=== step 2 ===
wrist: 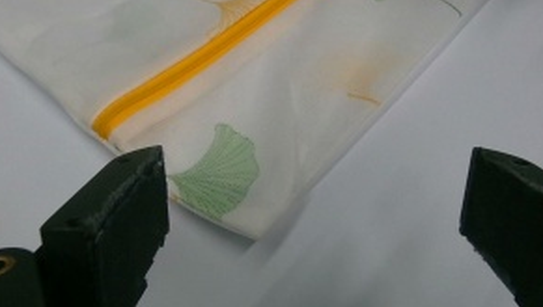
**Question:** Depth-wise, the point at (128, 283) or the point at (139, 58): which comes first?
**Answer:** point at (128, 283)

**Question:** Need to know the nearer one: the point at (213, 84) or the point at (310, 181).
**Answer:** point at (310, 181)

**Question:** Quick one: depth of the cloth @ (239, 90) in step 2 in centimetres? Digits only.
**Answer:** 19.1

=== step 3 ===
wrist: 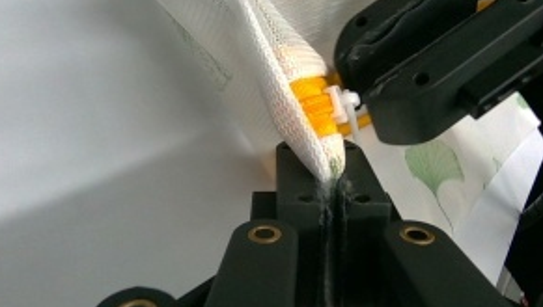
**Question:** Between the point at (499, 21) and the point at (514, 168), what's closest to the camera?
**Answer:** point at (499, 21)

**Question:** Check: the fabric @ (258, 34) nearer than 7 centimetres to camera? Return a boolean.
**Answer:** false

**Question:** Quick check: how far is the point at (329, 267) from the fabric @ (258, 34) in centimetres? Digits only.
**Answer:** 5.2

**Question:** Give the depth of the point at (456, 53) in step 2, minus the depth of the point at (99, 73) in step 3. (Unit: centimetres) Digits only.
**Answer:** 7.9

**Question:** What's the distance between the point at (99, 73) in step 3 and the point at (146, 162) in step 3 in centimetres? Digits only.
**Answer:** 3.1

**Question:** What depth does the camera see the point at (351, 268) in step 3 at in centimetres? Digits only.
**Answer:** 7.8

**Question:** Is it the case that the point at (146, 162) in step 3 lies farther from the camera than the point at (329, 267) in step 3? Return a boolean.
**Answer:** true

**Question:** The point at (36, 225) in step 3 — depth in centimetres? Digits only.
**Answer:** 10.0

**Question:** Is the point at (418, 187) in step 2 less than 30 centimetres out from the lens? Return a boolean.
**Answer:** true

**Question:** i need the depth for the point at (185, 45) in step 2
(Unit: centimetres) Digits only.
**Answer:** 21.0

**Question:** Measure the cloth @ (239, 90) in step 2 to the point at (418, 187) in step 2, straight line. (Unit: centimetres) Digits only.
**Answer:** 9.1

